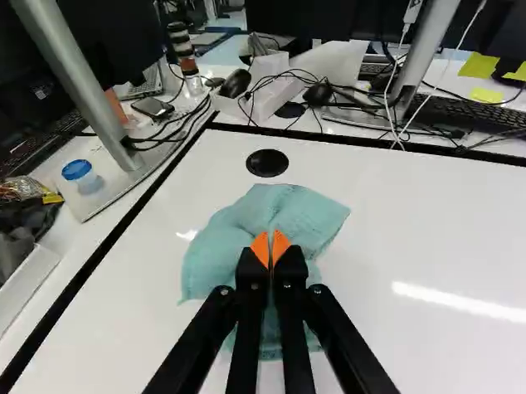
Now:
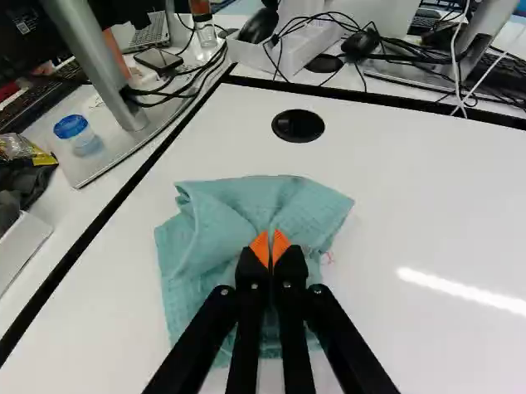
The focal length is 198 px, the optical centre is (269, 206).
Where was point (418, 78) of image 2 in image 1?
[363, 120]
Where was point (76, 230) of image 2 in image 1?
[81, 257]
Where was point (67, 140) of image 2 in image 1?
[74, 181]
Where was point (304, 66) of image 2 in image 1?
[274, 113]
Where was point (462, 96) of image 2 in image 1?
[398, 133]
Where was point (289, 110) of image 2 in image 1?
[260, 150]
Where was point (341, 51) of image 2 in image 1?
[303, 100]
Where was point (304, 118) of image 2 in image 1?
[272, 156]
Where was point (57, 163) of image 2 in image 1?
[63, 201]
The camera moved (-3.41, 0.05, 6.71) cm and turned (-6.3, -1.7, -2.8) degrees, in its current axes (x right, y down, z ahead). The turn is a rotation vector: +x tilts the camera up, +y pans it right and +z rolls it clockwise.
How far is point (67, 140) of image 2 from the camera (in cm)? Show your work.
In image 1: (74, 181)
Lens distortion: too large to triangulate
Depth ≈ 34.5 cm
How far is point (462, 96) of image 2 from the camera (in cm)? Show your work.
In image 1: (398, 133)
Lens distortion: too large to triangulate
Depth ≈ 33.9 cm
